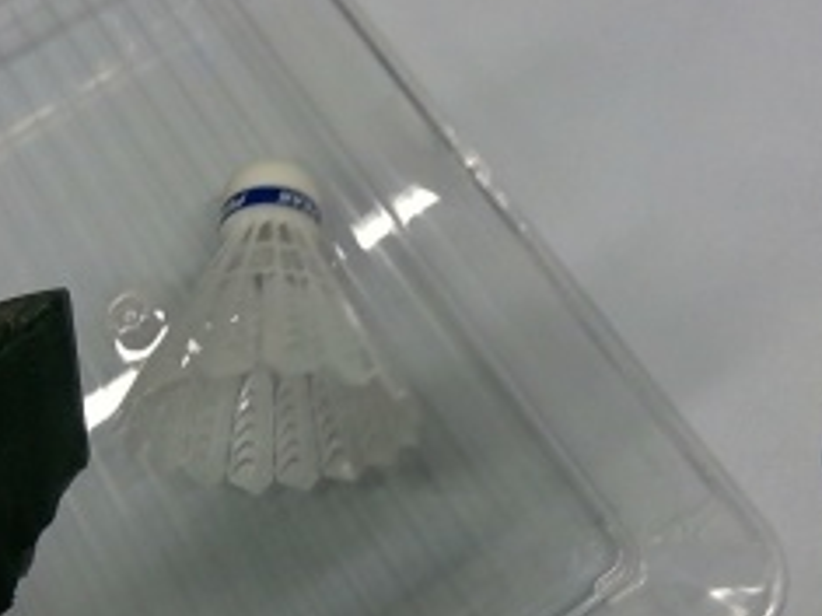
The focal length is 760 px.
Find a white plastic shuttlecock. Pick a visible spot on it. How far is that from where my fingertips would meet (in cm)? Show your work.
Where the fingertips would meet: pixel (452, 308), depth ≈ 11.2 cm
White plastic shuttlecock: pixel (267, 404), depth ≈ 19.8 cm
Forward = object depth − fingertip depth = 19.8 − 11.2 = 8.6 cm
Right of the fingertips ≈ -4.1 cm
Down from the fingertips ≈ 2.7 cm
Straight-line distance = √(forward² + right² + down²) = √(8.6² + (-4.1)² + 2.7²) = 9.9 cm
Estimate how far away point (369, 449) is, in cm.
19.4
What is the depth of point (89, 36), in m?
0.236
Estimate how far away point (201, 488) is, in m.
0.194
